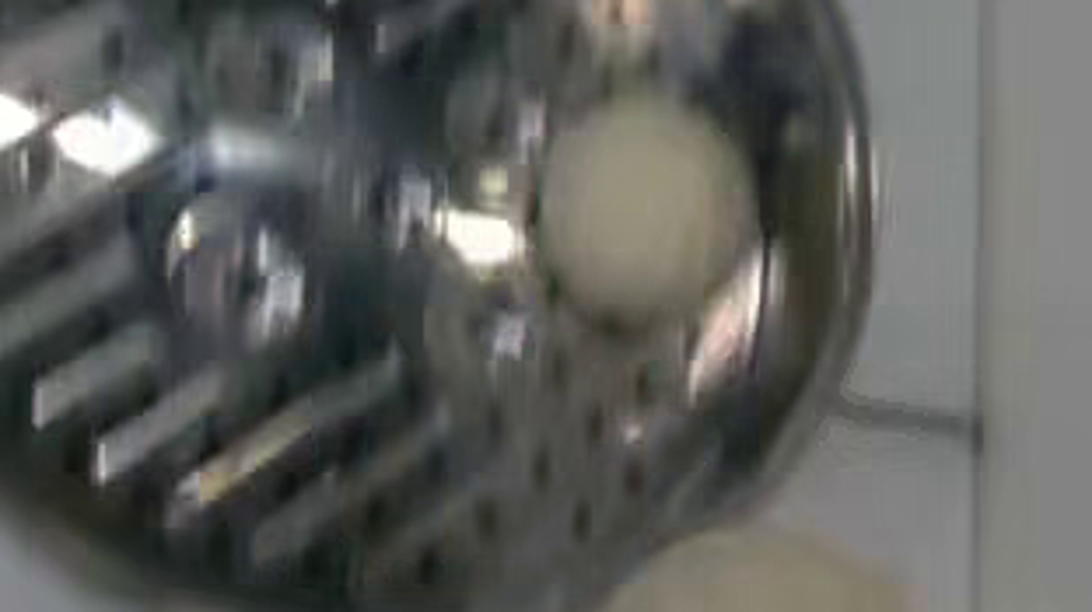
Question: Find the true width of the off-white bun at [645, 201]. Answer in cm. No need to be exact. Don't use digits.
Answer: Seven centimetres.

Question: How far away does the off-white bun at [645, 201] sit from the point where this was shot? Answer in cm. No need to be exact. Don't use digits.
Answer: Thirty-eight centimetres.

